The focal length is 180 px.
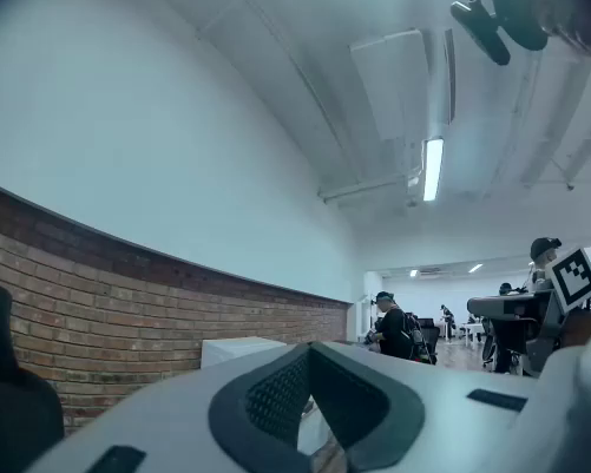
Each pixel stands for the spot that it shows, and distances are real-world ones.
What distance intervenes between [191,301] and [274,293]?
31.34 inches

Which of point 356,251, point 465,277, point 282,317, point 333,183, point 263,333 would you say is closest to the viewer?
point 263,333

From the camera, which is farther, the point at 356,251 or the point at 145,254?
the point at 356,251

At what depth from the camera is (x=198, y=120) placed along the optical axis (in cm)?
101.4

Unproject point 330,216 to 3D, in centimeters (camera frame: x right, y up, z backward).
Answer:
(56.7, 32.9, -283.9)

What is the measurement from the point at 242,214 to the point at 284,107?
1338mm

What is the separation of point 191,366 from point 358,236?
12.708ft

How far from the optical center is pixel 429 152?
5.453 feet

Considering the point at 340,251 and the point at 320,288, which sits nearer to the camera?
the point at 320,288

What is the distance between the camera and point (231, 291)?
3.990 ft

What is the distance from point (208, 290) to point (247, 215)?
0.592 m

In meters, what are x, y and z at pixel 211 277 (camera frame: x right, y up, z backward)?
(-0.558, -0.264, -1.103)

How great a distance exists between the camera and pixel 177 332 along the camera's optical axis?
2.709ft

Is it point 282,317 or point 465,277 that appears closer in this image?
point 282,317

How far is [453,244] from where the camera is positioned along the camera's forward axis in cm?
280.5

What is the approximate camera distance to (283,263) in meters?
1.572

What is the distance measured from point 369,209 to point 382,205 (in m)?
0.272

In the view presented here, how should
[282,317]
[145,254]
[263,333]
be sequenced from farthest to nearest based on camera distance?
[282,317], [263,333], [145,254]

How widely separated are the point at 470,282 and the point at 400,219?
14.008ft

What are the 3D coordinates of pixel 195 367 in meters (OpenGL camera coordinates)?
(-0.624, -0.773, -0.834)

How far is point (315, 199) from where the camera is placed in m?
2.424

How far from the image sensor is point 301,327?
1886 millimetres

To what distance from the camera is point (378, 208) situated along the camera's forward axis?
345.5cm
